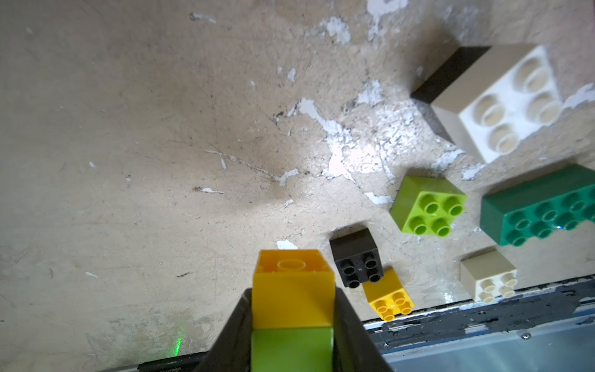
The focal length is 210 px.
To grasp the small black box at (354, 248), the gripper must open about 31 mm.
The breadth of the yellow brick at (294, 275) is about 31 mm.
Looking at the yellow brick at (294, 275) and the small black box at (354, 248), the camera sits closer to the yellow brick.
